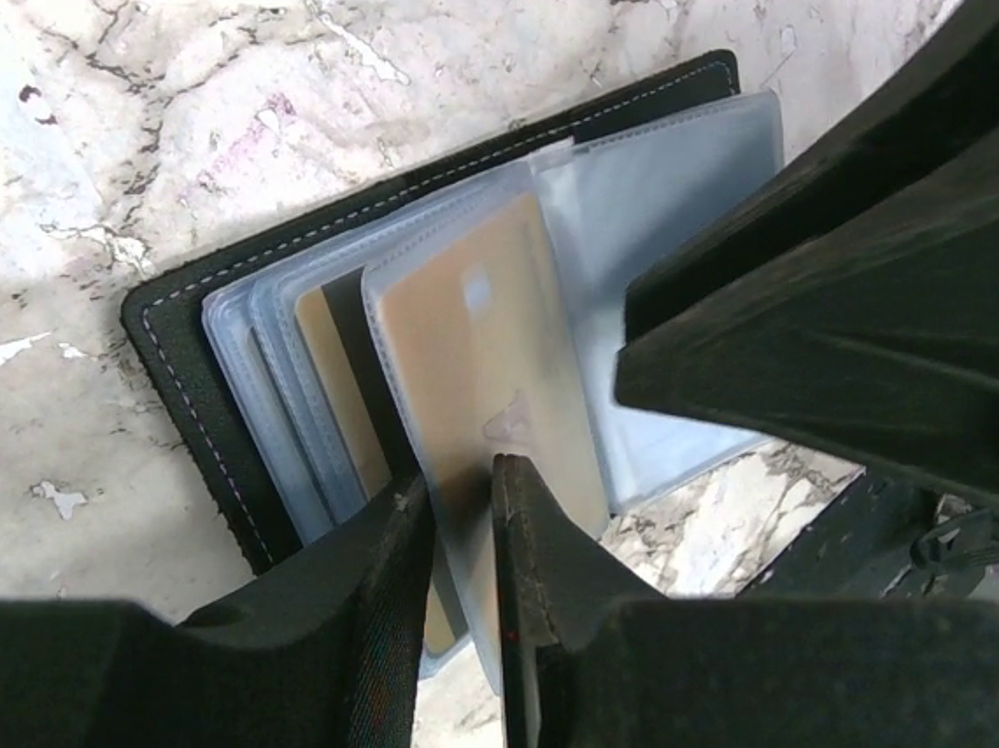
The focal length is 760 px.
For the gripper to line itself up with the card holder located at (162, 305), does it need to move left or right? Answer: Left.
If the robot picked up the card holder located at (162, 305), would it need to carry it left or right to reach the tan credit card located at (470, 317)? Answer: Right.
